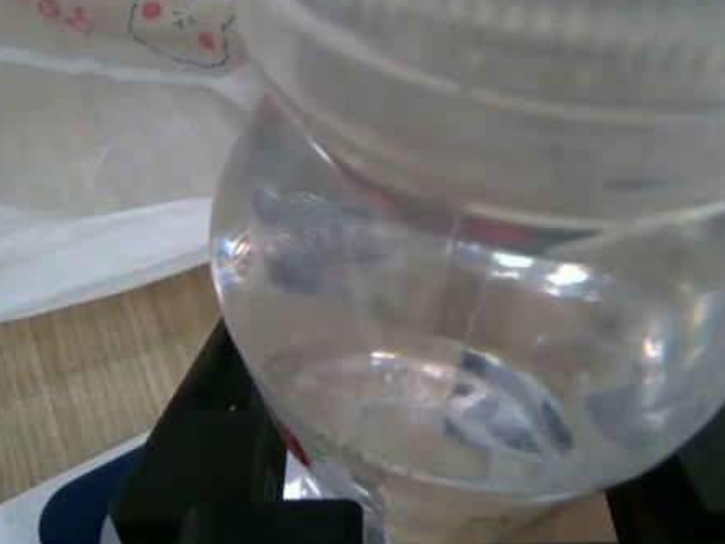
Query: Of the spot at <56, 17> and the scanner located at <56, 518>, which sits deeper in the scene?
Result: The spot at <56, 17>, it's more distant.
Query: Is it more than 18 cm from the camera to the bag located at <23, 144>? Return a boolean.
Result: true
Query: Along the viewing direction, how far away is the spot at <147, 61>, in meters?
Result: The spot at <147, 61> sits about 0.319 m away.
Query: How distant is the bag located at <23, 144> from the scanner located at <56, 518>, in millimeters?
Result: My estimate is 181 mm.
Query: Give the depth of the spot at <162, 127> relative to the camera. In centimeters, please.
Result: Somewhere near 30.1 cm.
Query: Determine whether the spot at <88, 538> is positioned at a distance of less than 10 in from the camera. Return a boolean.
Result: true
